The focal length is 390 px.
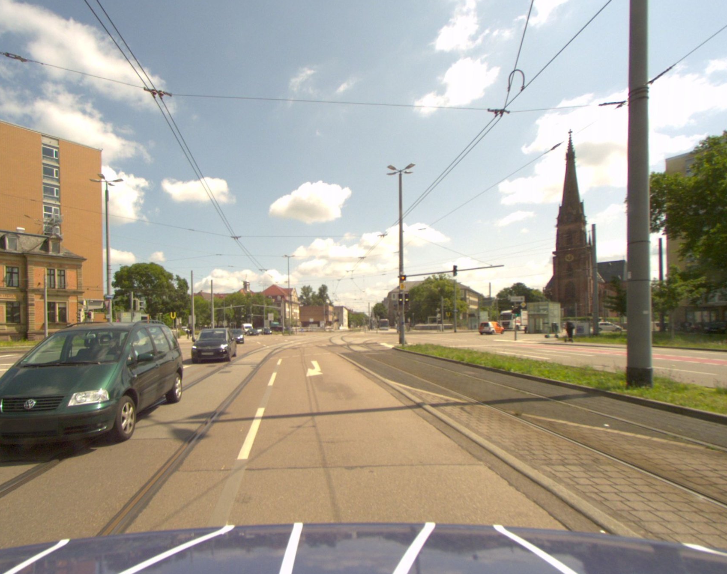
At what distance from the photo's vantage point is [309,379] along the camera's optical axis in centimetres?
1189

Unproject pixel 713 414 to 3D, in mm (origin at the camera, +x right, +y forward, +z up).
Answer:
(5706, 7388, -2185)

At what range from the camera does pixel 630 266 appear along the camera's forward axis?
9119mm

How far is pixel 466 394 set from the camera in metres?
9.85

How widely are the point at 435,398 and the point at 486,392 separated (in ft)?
5.10

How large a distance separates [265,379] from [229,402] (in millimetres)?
3788

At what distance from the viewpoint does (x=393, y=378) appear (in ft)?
41.2

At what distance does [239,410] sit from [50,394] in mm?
3691

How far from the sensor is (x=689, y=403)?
8416 millimetres

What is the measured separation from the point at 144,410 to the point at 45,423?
153cm

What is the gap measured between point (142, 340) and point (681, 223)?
2027 inches

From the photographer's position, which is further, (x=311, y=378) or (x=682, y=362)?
(x=682, y=362)

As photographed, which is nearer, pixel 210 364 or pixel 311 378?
pixel 311 378

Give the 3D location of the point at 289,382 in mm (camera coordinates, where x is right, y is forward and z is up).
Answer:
(-2291, 11351, -2897)

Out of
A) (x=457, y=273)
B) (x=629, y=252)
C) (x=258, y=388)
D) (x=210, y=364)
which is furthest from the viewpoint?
(x=457, y=273)

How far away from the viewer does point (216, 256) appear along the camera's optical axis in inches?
898

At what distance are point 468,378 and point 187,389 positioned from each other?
8493 mm

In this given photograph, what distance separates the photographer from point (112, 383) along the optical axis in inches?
185

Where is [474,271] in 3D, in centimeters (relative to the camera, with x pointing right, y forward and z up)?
(830, 3275, 107)

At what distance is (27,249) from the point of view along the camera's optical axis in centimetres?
4186

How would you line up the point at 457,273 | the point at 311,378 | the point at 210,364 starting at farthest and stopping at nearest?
the point at 457,273
the point at 210,364
the point at 311,378

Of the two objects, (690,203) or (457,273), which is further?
(690,203)

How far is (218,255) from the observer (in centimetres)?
2276
